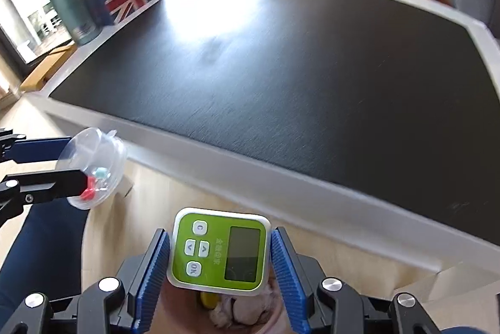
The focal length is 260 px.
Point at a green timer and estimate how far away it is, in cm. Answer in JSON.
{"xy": [219, 251], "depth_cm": 11.6}
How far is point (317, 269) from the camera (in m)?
0.090
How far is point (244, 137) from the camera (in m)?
0.218
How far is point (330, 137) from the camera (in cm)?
20.0
